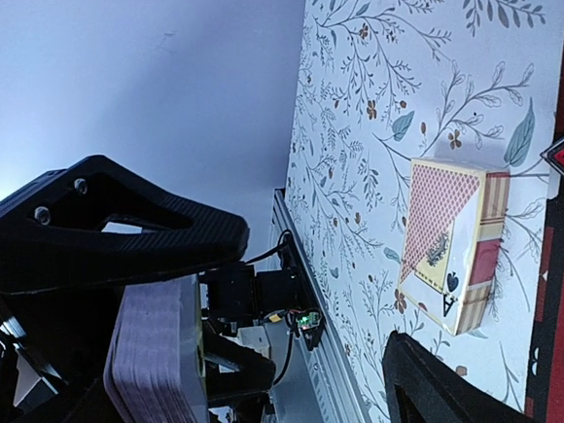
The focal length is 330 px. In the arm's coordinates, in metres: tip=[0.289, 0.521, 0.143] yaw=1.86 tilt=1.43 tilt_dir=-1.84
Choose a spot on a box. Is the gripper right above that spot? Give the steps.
Box: at (457, 201)
Where the gripper would land: (534, 297)
Offset right in the picture ≈ -0.036 m
Offset up in the picture ≈ 0.048 m
Picture right, in the arm's axes = (cos(yaw), sin(yaw)) = (cos(1.86), sin(1.86)) = (-0.285, 0.958)
Picture up, in the arm's axes = (-sin(yaw), cos(yaw)) = (-0.958, -0.285)
Move = offset right * picture right + offset up * picture up = -0.036 * (-0.285, 0.958) + 0.048 * (-0.958, -0.285) = (-0.036, -0.048) m
Target = tip + move = (0.289, 0.521) + (-0.036, -0.048) = (0.253, 0.473) m
Length of the move = sqrt((-0.036)^2 + (-0.048)^2) = 0.060 m
Lined up (within 0.02 m)? 0.060 >= 0.02, so no
